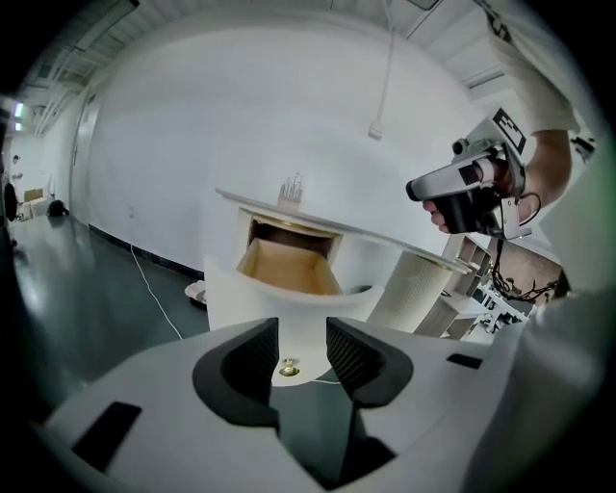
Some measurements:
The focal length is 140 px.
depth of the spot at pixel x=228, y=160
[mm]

743 millimeters

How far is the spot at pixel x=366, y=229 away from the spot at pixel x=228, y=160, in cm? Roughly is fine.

98 centimeters

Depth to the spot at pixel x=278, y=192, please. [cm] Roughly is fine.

82 centimeters

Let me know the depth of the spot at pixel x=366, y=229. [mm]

917 millimeters

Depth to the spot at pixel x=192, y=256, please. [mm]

927 millimeters

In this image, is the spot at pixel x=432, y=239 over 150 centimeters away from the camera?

no

